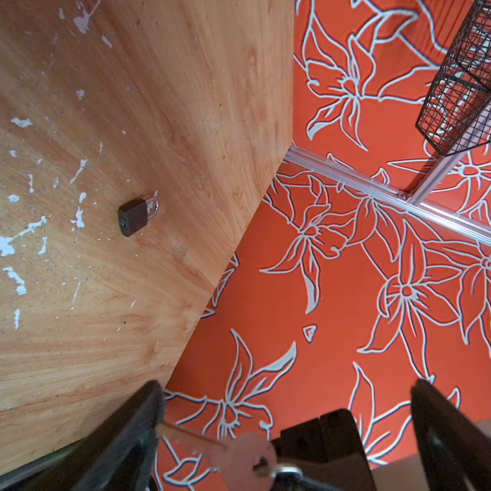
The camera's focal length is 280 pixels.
The lateral shift required before the jaws line up with the silver key at (226, 450) is 1.9 cm left.
Viewed through the wrist-mounted camera, the silver key at (226, 450) is displaced vertically from the gripper's boresight by 1.1 cm down.
